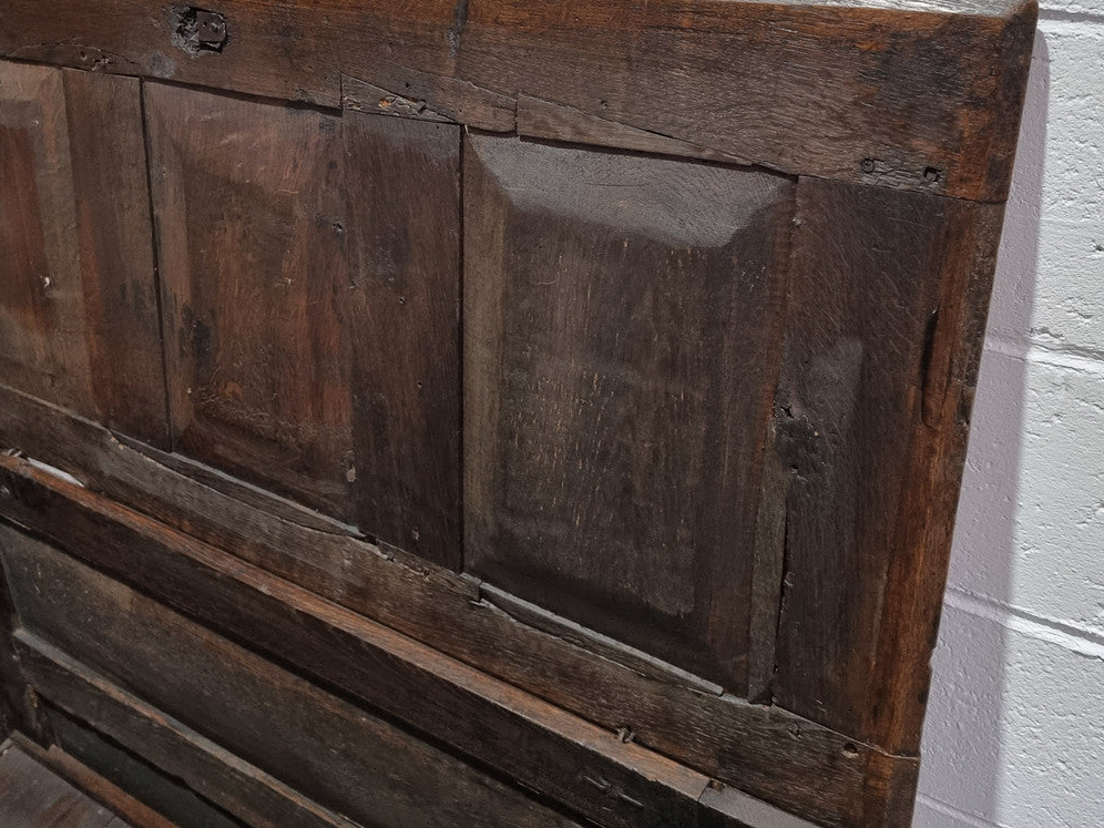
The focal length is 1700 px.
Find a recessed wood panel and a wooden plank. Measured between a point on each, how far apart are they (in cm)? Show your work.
Recessed wood panel: at (622, 390), depth ≈ 132.0 cm
Wooden plank: at (512, 49), depth ≈ 127.5 cm
Difference across the image ≈ 27.2 cm
Depth difference = 132.0 − 127.5 = 4.5 cm
Distance = √(difference across the image² + depth difference²) = √(27.2² + 4.5²) = 27.6 cm
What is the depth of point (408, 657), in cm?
153.3
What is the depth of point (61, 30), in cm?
156.2
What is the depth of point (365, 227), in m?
1.411
